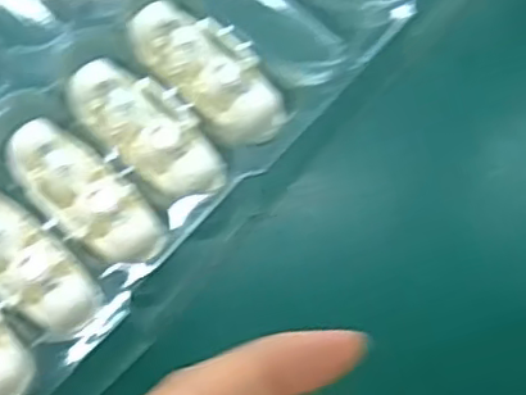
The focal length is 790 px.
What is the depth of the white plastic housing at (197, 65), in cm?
27.6
